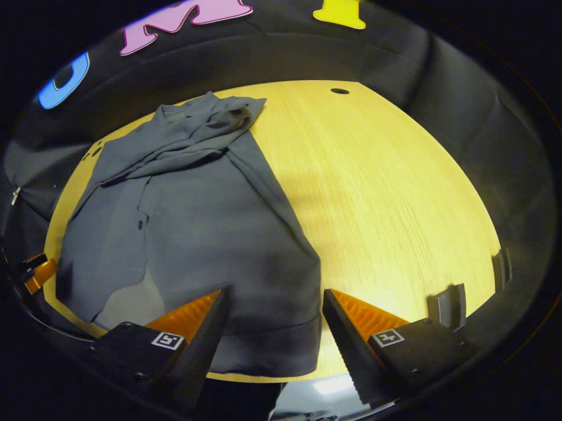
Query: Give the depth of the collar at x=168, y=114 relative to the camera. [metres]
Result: 0.415 m
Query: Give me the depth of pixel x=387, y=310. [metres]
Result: 0.147 m
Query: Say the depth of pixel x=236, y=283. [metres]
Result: 0.173 m
